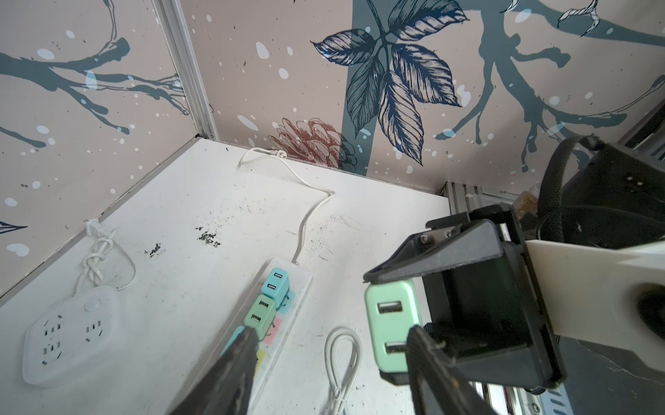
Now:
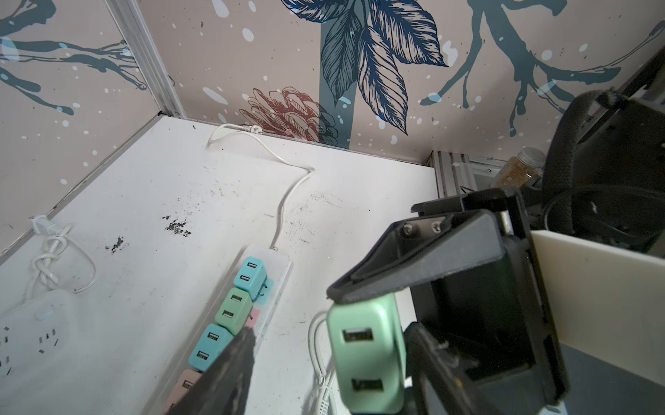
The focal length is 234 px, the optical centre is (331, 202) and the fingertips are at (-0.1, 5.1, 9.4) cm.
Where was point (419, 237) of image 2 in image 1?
[433, 244]
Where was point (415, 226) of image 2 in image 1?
[430, 236]
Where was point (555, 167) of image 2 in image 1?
[548, 192]
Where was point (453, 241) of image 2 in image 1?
[461, 240]
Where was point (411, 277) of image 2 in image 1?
[431, 266]
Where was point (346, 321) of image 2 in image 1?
[380, 296]
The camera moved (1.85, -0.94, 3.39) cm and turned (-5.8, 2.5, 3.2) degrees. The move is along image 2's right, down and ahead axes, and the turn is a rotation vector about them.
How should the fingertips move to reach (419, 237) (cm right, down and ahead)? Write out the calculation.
Match in image 1: (433, 244)
Lens distortion: small, but non-square pixels can throw off triangulation
Estimated depth ≈ 13.4 cm
Right of the camera = (x − centre x) × depth ÷ focal length = (419 − 331) × 13.4 ÷ 234 = 5.0 cm
Down from the camera = (y − centre y) × depth ÷ focal length = (237 − 202) × 13.4 ÷ 234 = 2.0 cm
Offset = (right, down, depth) − fingertips = (5.0, 2.0, 13.4) − (-0.1, 5.1, 9.4) = (5.1, -3.1, 4.0) cm
Would closing now pinch that exact spot? no
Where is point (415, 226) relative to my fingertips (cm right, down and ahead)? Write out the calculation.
Match in image 1: (430, 236)
Lens distortion: small, but non-square pixels can throw off triangulation
Estimated depth ≈ 14.0 cm
Right of the camera = (x − centre x) × depth ÷ focal length = (415 − 331) × 14.0 ÷ 234 = 5.0 cm
Down from the camera = (y − centre y) × depth ÷ focal length = (226 − 202) × 14.0 ÷ 234 = 1.4 cm
Offset = (right, down, depth) − fingertips = (5.0, 1.4, 14.0) − (-0.1, 5.1, 9.4) = (5.1, -3.7, 4.6) cm
Would closing now pinch that exact spot? no
